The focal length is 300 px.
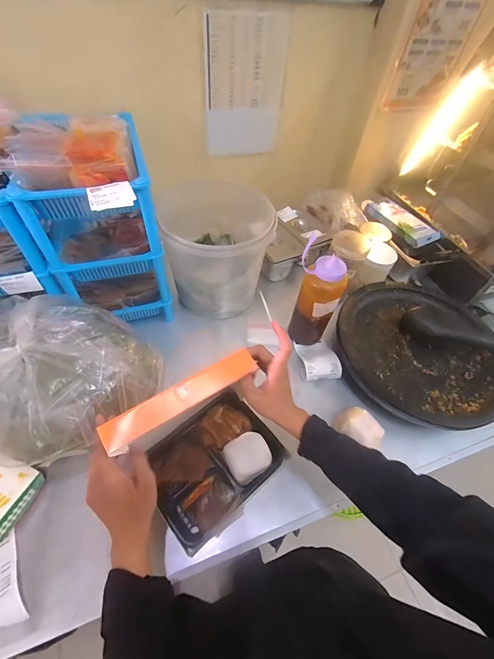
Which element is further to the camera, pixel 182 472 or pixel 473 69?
pixel 473 69

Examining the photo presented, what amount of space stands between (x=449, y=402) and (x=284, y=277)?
18.52 inches

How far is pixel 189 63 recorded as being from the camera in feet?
2.29

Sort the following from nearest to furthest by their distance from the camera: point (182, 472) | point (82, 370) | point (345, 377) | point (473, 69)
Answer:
point (82, 370), point (182, 472), point (345, 377), point (473, 69)

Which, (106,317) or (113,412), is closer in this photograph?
(113,412)

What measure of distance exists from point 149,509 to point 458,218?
1000 millimetres

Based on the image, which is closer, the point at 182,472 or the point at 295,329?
the point at 182,472

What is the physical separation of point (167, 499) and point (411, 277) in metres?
0.84

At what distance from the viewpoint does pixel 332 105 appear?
84.9 cm

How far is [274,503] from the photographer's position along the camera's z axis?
51.1cm

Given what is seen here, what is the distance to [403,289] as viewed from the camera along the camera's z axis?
0.75 metres

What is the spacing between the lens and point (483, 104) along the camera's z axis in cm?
70.8

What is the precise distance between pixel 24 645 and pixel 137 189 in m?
0.65

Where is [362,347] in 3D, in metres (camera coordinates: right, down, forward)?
(0.255, 0.041, 0.658)

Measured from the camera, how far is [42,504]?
48.2 centimetres

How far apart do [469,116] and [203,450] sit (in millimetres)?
997

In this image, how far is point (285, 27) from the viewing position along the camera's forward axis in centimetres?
69.3

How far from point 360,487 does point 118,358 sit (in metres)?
0.41

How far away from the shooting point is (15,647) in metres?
0.39

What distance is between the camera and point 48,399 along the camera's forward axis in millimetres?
425

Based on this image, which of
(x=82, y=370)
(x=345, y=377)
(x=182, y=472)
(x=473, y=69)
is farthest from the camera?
(x=473, y=69)

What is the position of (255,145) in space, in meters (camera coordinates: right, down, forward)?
(0.025, -0.539, 0.872)

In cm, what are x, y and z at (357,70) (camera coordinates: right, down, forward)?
(29.5, -69.0, 79.0)
